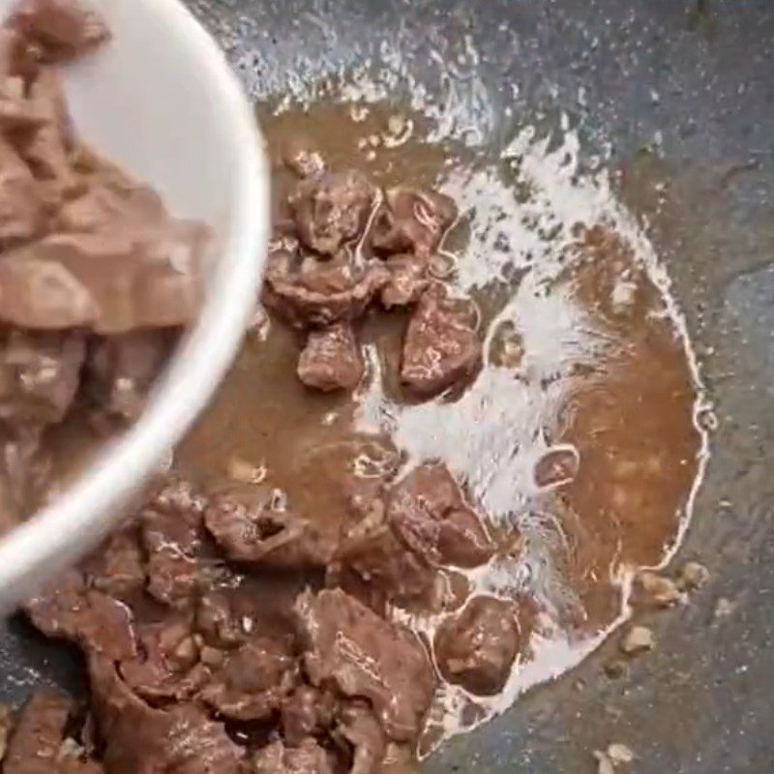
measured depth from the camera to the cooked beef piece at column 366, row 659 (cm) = 64.2
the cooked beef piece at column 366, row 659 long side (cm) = 4.2
